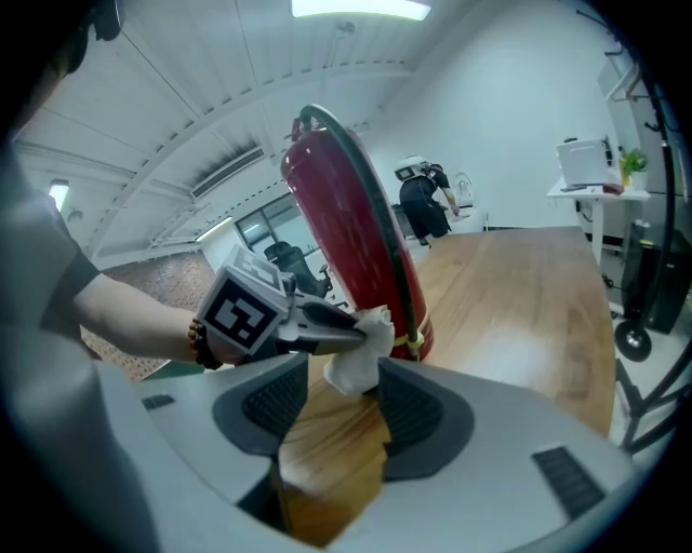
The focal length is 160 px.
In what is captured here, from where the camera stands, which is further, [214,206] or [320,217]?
[214,206]

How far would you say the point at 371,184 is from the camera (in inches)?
5.31

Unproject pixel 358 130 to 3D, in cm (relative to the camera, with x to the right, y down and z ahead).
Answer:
(29.9, -326.1, 295.7)

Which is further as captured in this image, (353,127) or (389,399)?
(353,127)

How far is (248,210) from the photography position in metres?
4.147

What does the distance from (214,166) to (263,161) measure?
34.27 inches

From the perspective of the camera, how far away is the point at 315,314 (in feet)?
0.730

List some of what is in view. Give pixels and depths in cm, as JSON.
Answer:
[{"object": "extinguisher", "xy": [353, 237], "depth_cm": 19.5}]

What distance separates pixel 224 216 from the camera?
3897 millimetres

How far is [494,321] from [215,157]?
11.318 feet

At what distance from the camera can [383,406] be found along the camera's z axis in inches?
3.74

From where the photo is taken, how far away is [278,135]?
7.259 ft

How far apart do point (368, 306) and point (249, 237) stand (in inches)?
213.80

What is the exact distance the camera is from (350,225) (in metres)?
0.190

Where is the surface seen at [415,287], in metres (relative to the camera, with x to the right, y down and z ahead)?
(0.108, 0.020, 0.237)

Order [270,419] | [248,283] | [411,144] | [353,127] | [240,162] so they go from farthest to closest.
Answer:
[353,127], [411,144], [240,162], [248,283], [270,419]

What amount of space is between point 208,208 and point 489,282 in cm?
479.6

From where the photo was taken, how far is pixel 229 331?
0.122 m
